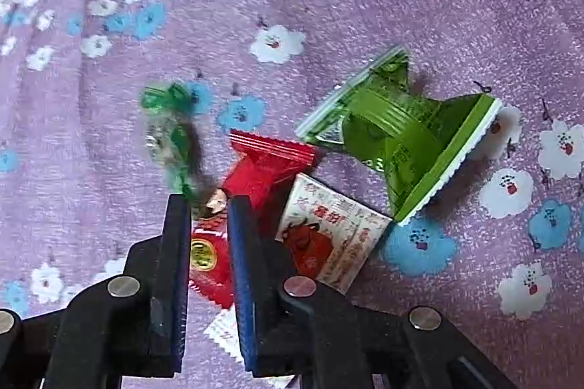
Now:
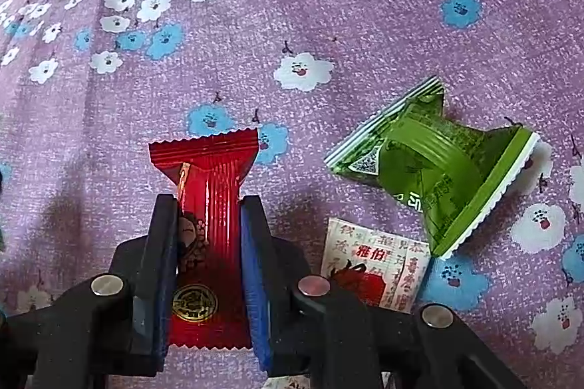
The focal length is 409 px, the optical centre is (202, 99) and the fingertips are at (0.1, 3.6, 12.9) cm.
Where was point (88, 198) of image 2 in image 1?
[86, 176]
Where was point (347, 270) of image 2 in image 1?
[302, 227]
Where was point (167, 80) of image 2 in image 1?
[152, 59]
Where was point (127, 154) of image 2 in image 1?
[120, 133]
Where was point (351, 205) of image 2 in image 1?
[322, 172]
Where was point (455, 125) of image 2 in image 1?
[413, 96]
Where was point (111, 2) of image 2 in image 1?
out of view
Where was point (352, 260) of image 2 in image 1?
[308, 218]
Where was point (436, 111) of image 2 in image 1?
[399, 79]
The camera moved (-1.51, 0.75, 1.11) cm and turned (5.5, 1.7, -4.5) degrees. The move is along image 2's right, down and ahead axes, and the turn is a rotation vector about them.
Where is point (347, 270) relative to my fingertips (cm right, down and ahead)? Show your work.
Same point in image 1: (302, 227)
Lens distortion: too large to triangulate
Depth by eye ~ 12.0 cm
Right of the camera ~ 4.8 cm
Down from the camera ~ 5.6 cm
From the fingertips = (right, down, depth) - fingertips = (4.8, 5.6, 12.0) - (0.1, 3.6, 12.9) = (4.7, 2.0, -0.9) cm
If I closed now, would that point be between the fingertips? maybe
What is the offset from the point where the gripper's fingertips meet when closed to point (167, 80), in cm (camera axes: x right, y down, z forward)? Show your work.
Same point in image 1: (152, 59)
Lens distortion: small
With the camera's turn undone = (152, 59) rotated by (-5.5, -1.7, 4.5) degrees = (142, 94)
Disparity in x = 142 - 167 = -25 px
Pixels from centre = 142 - 202 = -60 px
Depth = (focal length * move right - pixels from centre * move ahead) / disparity = (409 * (-1.51) - (-60) * 1.11) / (-25) = (-617.59 - (-66.6)) / (-25) = -550.99 / (-25) = 22.0 cm
Right of the camera = (x - centre x) * depth / focal length = (167 - 202) * 22.0 / 409 = -1.9 cm
Down from the camera = (y - centre y) * depth / focal length = (80 - 99) * 22.0 / 409 = -1.0 cm
From the fingertips = (right, down, depth) - fingertips = (-1.9, -1.0, 22.0) - (0.1, 3.6, 12.9) = (-2.0, -4.6, 9.1) cm
If I closed now, would that point be between the fingertips? no
